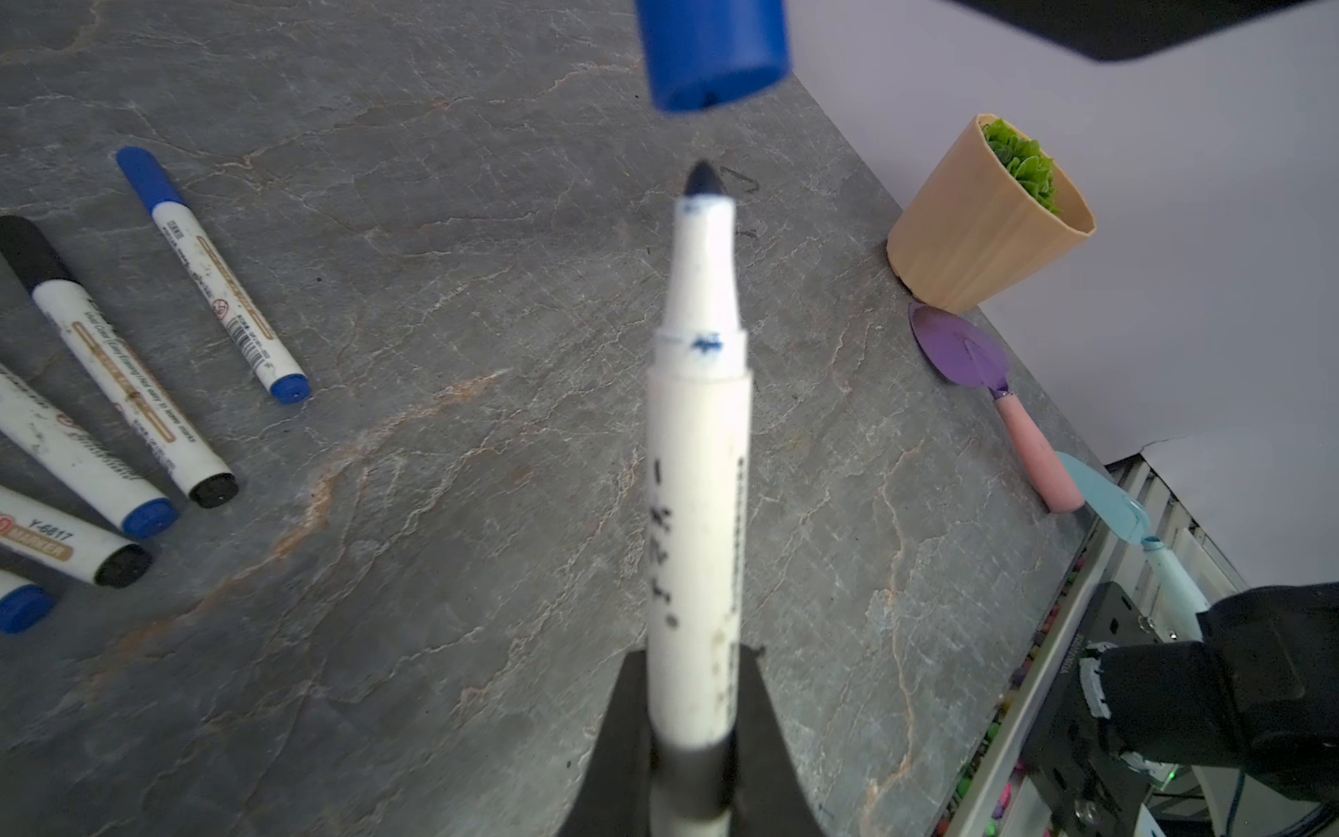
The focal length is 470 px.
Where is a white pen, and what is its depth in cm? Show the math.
Position in the image: (699, 379)
Opposite edges: (647, 498), (746, 500)
Apparent size = √((746 - 647)² + (500 - 498)²) = 99 px
Physical size ≈ 1.2 cm
Depth = focal length × physical size / apparent size = 470 × 1.2 / 99 = 5.7 cm
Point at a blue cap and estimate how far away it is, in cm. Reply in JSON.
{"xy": [141, 169], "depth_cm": 21.2}
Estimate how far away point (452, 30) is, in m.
0.362
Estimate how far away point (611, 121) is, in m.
0.392
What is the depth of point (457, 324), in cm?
25.4
